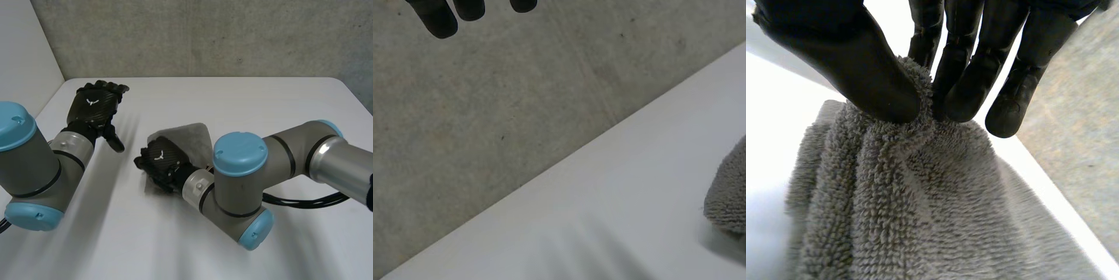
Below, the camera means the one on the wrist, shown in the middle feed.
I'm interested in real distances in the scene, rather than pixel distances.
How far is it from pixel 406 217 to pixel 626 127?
0.433 meters

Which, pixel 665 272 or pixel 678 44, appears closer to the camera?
pixel 665 272

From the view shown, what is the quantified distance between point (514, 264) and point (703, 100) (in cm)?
38.3

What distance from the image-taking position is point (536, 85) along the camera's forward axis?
640 millimetres

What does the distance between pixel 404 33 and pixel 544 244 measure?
42.8cm

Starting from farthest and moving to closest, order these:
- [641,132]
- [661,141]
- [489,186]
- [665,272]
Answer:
[489,186]
[641,132]
[661,141]
[665,272]

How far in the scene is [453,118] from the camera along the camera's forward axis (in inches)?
24.20

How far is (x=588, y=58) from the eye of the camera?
0.657 meters

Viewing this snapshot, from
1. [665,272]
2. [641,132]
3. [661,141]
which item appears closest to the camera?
[665,272]

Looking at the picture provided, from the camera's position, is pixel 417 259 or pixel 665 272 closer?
pixel 665 272

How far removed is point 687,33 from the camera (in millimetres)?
700

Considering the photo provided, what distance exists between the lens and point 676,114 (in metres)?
0.549

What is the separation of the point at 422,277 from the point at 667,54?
609 mm

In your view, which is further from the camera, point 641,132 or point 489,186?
point 489,186

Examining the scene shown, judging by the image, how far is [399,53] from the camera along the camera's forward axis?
57.8cm

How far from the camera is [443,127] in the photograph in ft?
2.013

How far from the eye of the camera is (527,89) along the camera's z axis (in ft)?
2.092

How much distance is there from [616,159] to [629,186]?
0.324 feet

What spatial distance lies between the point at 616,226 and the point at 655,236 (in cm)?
5.8

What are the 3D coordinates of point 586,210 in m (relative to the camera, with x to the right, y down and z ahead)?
(0.034, 0.089, 0.426)

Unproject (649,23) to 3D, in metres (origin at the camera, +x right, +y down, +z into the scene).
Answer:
(0.186, -0.242, 0.676)

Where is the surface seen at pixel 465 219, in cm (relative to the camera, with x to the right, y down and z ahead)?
(-17.6, 14.8, 64.6)

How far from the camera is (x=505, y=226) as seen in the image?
0.526m
